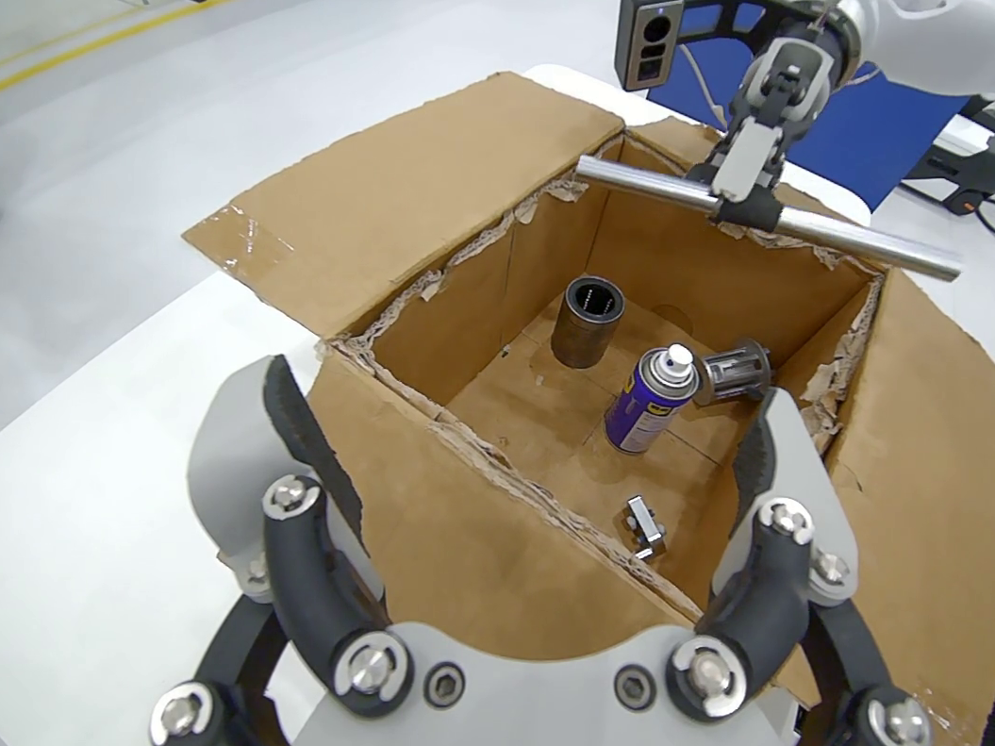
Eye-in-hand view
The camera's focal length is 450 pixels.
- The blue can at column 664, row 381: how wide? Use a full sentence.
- The physical width of the blue can at column 664, row 381 comes out to 4 centimetres.
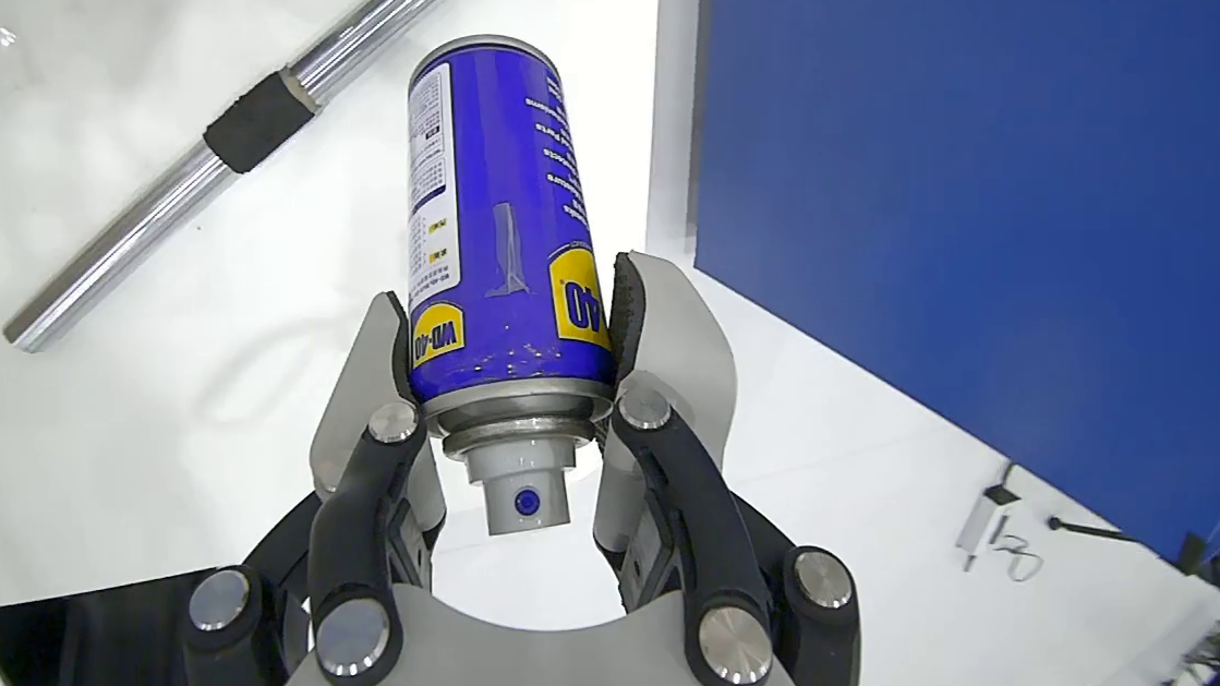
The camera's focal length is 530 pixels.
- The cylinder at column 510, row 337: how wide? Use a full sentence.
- The physical width of the cylinder at column 510, row 337 comes out to 4 centimetres.
